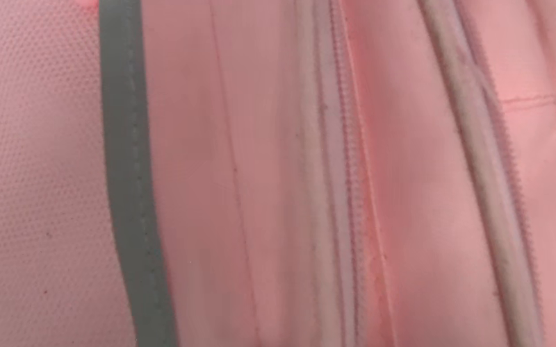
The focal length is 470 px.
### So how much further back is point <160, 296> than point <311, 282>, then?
2.2 cm.

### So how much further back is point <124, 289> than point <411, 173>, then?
3.7 cm.

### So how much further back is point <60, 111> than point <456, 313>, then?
5.0 cm.

